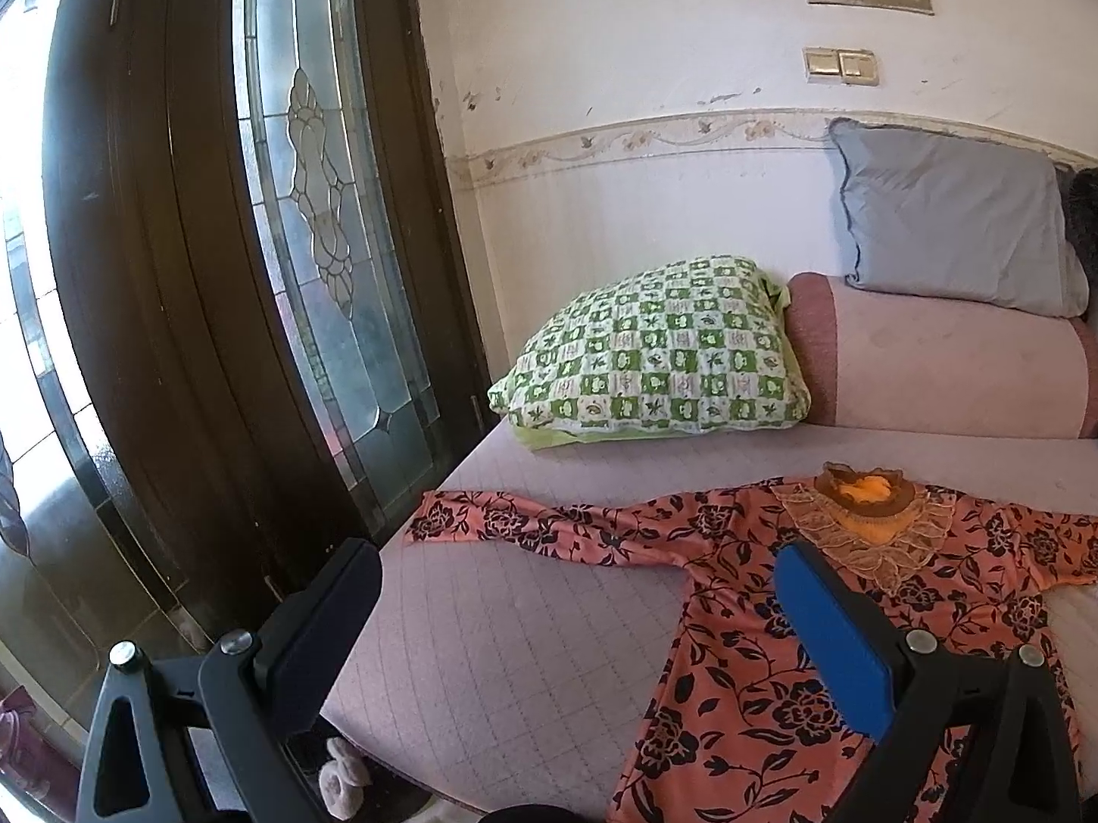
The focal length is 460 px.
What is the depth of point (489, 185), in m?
1.212
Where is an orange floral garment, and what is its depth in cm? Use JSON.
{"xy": [743, 754], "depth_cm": 30.1}
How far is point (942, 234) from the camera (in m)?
0.680
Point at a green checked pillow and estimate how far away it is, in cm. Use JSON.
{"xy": [684, 347], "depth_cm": 74.5}
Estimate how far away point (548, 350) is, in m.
0.825
